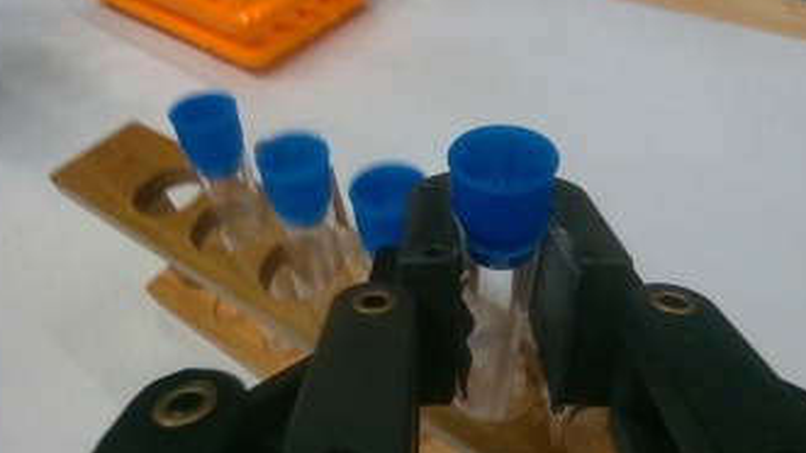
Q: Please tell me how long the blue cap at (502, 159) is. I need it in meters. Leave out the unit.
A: 0.023
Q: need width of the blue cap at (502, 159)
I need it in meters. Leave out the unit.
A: 0.015
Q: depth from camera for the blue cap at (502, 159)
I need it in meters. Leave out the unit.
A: 0.082
